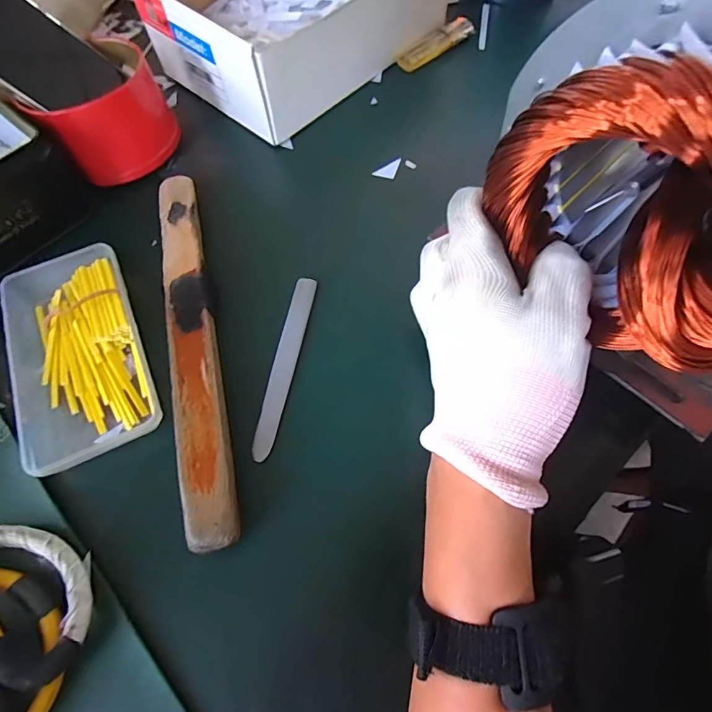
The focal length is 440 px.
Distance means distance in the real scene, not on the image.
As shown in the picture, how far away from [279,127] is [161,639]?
37.4 centimetres

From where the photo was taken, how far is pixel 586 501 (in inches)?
10.23

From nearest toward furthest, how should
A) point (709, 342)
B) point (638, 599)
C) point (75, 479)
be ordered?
point (709, 342)
point (75, 479)
point (638, 599)

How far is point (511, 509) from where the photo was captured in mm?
177

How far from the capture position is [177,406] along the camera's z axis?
26.2 cm

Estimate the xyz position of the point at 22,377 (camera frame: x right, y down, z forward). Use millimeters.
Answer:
(-218, 14, 284)

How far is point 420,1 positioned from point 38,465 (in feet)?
1.59

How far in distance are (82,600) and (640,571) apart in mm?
452

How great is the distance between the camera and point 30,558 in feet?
0.78

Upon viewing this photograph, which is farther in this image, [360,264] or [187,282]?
[360,264]

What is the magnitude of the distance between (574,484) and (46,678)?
11.64 inches

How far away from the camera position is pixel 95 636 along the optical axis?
8.71 inches

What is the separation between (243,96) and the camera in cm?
36.4

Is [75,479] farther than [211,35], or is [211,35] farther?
[211,35]

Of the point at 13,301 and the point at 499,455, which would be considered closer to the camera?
the point at 499,455

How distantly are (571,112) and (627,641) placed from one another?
1.306 ft

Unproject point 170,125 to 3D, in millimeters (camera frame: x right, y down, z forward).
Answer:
(-160, -198, 375)

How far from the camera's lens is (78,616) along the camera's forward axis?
0.714 ft

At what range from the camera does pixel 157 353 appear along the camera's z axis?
0.29 m

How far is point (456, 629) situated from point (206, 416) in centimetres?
17.0

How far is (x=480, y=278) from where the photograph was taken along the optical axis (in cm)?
18.9

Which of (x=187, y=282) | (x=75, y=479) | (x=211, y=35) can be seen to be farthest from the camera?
(x=211, y=35)

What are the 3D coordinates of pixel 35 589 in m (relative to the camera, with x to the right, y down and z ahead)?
(-0.171, 0.125, 0.233)
